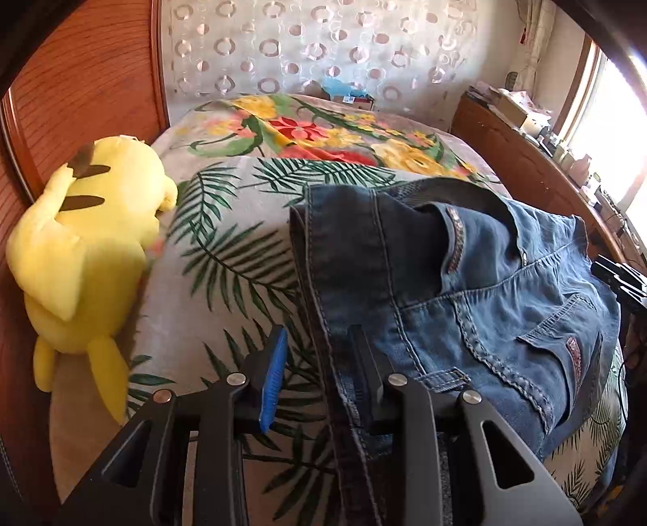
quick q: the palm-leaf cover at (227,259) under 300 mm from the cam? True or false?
true
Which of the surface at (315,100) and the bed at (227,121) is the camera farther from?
The farther one is the surface at (315,100).
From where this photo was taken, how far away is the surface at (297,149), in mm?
737 mm or so.
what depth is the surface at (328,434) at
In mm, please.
I'd estimate 112 mm.
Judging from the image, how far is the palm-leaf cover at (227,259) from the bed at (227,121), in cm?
Somewhere around 83.0 cm.
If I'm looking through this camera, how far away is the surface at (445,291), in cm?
12.6 cm, roughly.
